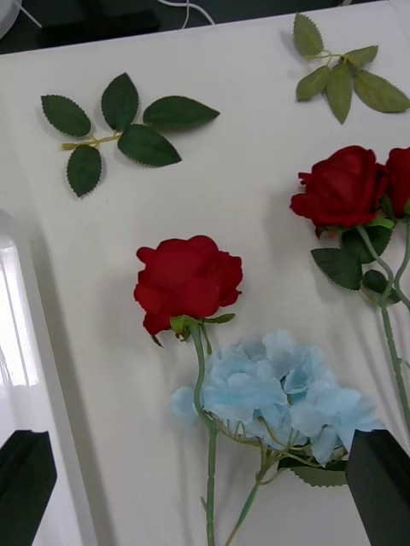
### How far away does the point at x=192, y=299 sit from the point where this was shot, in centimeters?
23.4

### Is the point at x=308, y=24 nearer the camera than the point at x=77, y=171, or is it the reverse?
point at x=77, y=171

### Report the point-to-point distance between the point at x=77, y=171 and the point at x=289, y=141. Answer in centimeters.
21.2

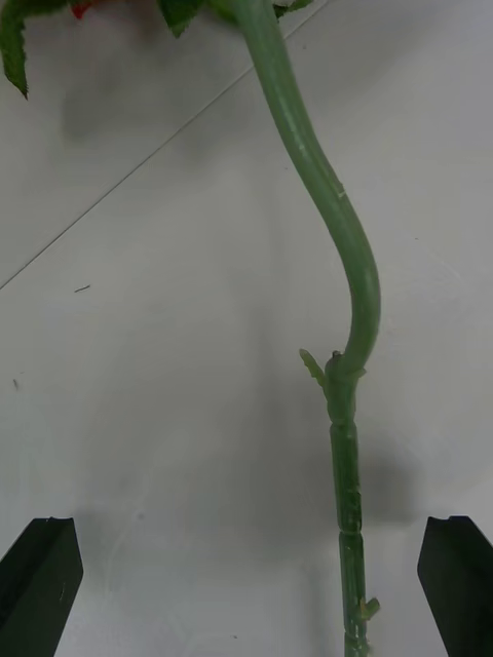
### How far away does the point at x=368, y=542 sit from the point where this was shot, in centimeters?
11.4

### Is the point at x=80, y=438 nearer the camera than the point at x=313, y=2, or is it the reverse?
point at x=313, y=2

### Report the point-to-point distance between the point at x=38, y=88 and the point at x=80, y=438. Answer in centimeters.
8.5

